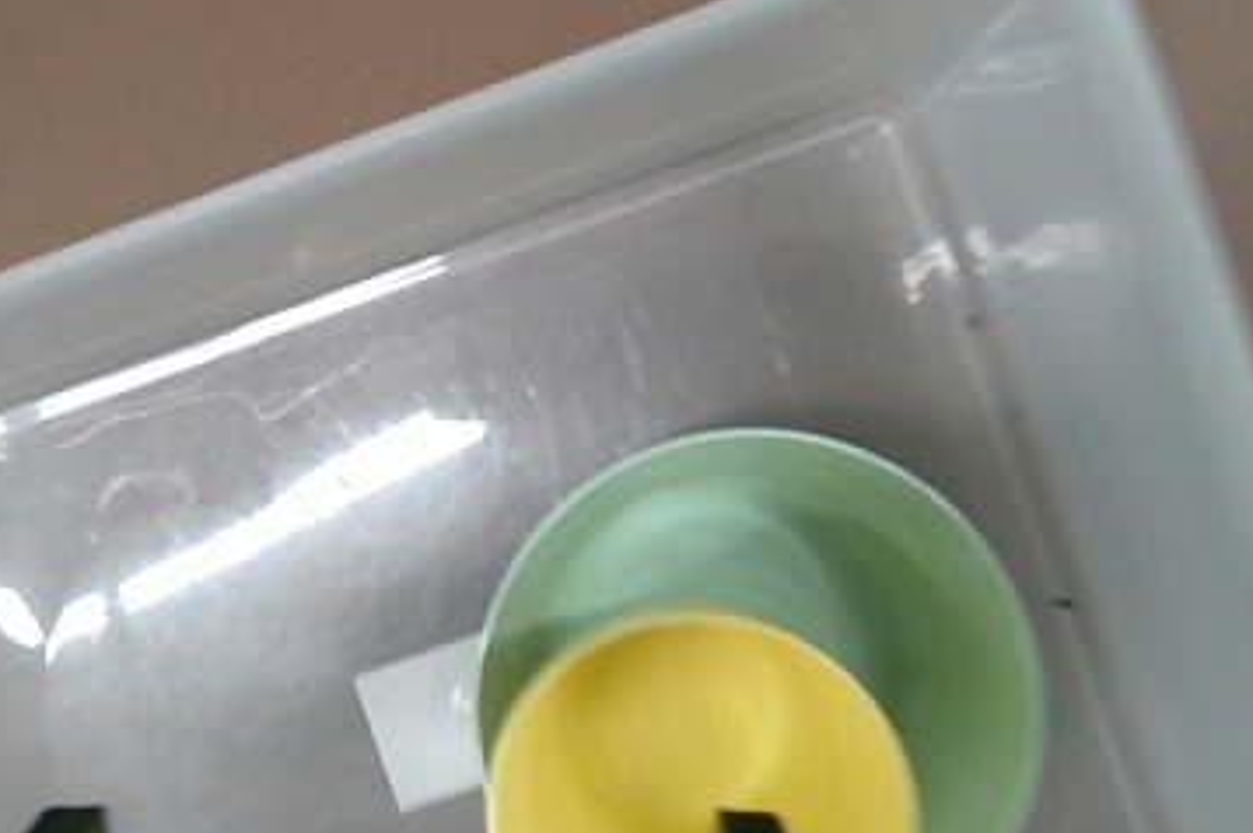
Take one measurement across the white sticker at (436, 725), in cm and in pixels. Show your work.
True size: about 3.7 cm
Edge pixels: (413, 655), (460, 794)
Apparent size = sqrt((460 - 413)^2 + (794 - 655)^2) = 147 px
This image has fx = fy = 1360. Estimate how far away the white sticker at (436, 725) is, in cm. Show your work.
Distance from the camera = focal length * true size / apparent size = 1360 * 3.7 / 147 = 34.2 cm
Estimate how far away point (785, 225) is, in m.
0.333
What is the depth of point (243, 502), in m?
0.340
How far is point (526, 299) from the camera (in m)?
0.336
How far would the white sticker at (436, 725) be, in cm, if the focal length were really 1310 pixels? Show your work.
Distance from the camera = focal length * true size / apparent size = 1310 * 3.7 / 147 = 33.0 cm
